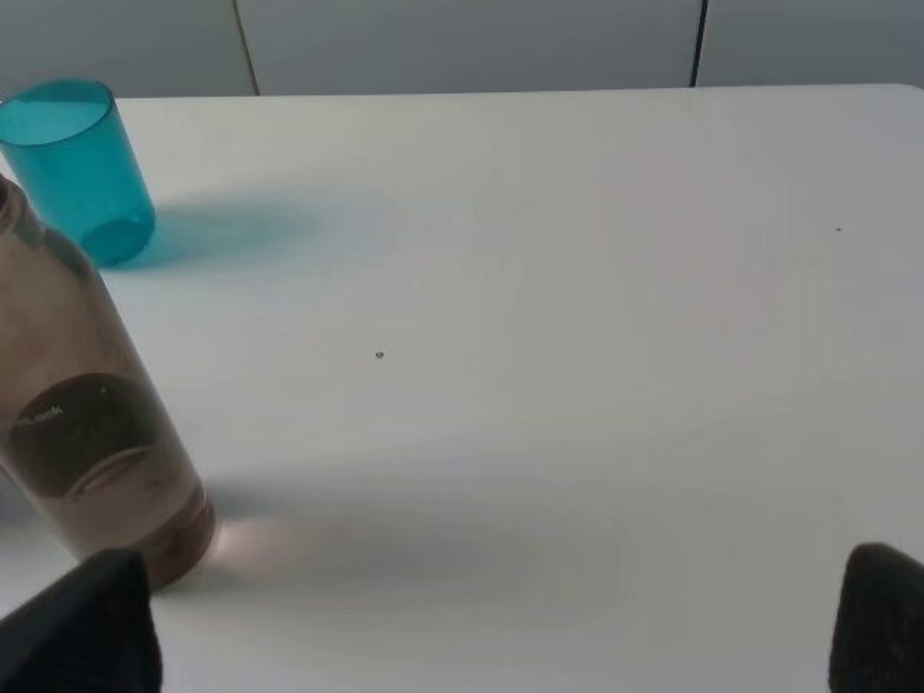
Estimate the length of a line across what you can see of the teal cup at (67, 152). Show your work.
Actual size: about 11.6 cm
Edges: (42, 84), (109, 266)
Size in the image = sqrt((109 - 42)^2 + (266 - 84)^2) = 194 px
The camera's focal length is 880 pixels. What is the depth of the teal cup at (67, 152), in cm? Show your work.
Distance from the camera = focal length * actual size / size in the image = 880 * 11.6 / 194 = 52.6 cm
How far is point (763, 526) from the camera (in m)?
0.406
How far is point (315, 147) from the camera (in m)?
0.601
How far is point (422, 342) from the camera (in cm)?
48.4
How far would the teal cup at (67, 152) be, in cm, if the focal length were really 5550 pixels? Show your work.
Distance from the camera = focal length * actual size / size in the image = 5550 * 11.6 / 194 = 331.9 cm
